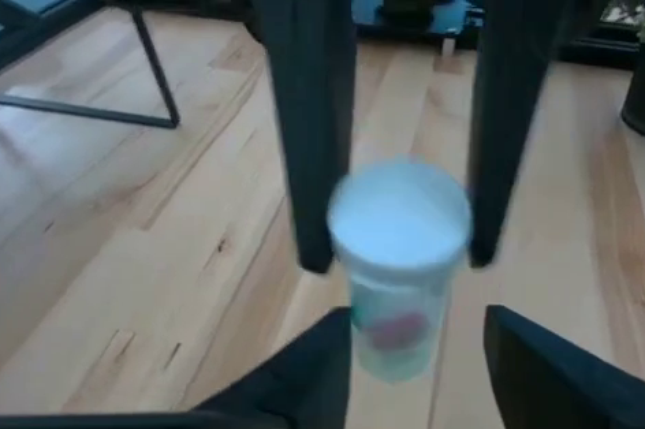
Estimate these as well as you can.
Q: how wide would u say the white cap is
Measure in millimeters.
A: ~25 millimeters.
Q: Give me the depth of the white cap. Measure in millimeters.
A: ~80 millimeters.
